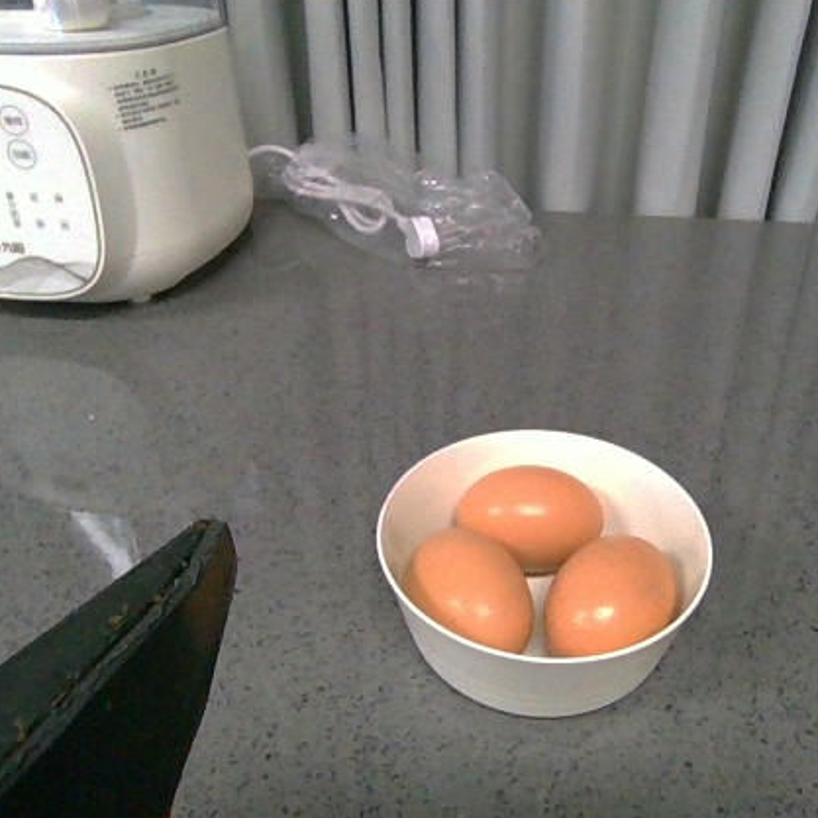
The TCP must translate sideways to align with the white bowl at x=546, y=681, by 14 mm right.
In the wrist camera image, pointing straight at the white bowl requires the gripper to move down.
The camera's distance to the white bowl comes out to 244 mm.
